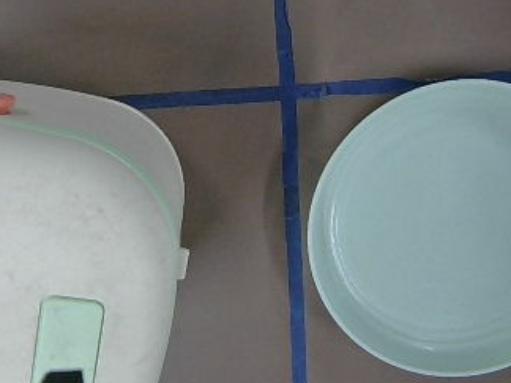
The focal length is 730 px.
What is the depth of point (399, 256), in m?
0.485
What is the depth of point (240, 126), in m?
0.477
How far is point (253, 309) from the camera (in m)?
0.499
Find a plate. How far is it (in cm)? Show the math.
Pixel: (461, 218)
Edges: (461, 81), (461, 375)
Size in pixels = 375 - 81 = 294 px
True size ≈ 20.1 cm
Depth = focal length * true size / size in pixels = 730 * 20.1 / 294 = 49.9 cm
